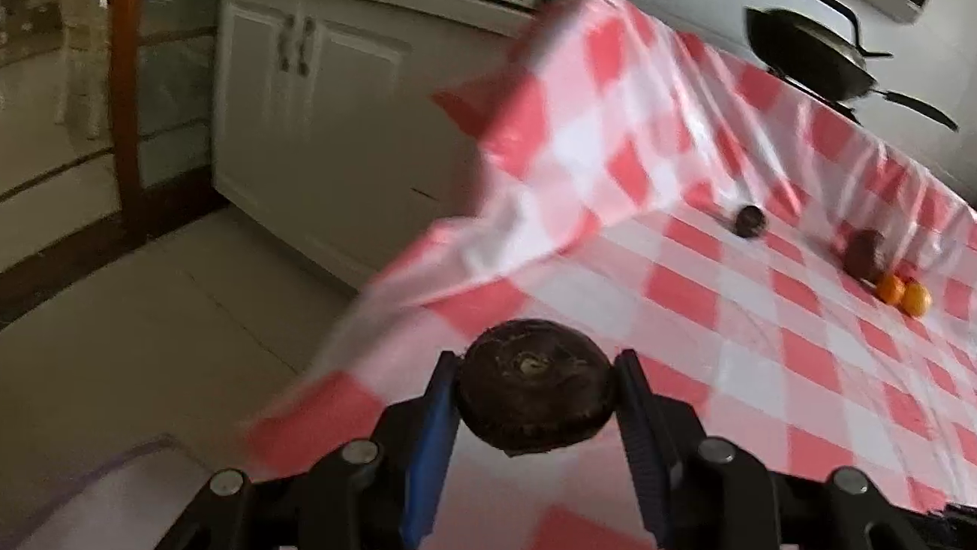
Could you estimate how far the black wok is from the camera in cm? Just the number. 67.2
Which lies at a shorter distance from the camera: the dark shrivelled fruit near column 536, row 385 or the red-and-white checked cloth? dark shrivelled fruit
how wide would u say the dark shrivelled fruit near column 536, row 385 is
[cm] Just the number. 3.7
